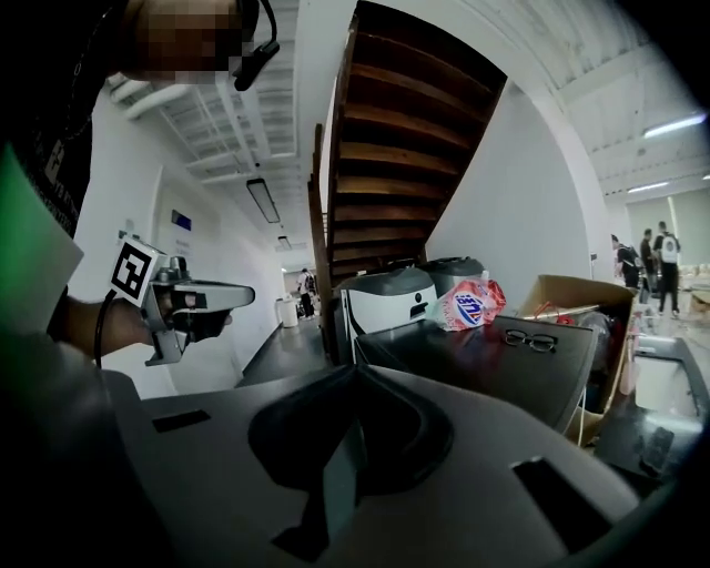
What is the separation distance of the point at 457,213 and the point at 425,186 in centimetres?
42.9

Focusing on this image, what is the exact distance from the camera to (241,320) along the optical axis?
2133mm

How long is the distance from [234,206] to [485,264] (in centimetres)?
340.0

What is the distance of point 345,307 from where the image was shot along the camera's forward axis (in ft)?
3.36

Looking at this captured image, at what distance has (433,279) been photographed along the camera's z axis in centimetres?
124.5

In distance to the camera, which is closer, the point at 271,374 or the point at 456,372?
the point at 456,372

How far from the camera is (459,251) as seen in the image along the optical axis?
1569 millimetres

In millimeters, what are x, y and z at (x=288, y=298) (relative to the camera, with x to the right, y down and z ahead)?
(-1869, 425, 4479)

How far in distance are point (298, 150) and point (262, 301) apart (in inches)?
115.32

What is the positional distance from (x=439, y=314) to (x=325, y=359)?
205.7 cm

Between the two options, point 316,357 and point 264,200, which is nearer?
point 264,200

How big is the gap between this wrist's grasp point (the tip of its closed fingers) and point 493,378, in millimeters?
323

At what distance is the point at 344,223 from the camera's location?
1569 millimetres

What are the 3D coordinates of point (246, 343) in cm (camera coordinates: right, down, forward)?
(-162.6, 89.0, 216.0)

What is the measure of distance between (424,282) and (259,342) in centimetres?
295.2

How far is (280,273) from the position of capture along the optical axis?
4.49 metres

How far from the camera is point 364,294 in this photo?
0.87 meters

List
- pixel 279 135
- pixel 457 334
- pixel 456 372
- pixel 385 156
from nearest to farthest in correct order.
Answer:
pixel 456 372
pixel 457 334
pixel 385 156
pixel 279 135

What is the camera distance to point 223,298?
0.20 m

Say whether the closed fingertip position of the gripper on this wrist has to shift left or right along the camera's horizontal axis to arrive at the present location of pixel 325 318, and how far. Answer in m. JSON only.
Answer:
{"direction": "left", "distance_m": 0.341}

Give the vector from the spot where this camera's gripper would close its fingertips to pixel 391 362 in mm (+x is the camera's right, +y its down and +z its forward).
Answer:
(96, 144, 286)

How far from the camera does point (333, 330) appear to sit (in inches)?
74.69

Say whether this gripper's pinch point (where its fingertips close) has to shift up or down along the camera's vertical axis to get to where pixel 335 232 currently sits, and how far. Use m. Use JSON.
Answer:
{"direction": "up", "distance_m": 0.581}

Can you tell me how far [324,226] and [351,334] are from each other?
1454 millimetres

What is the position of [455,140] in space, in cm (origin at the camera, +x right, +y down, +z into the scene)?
(83.8, -120.8, 101.8)

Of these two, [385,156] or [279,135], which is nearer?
[385,156]

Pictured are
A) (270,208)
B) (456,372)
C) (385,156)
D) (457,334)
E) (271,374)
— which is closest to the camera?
(456,372)
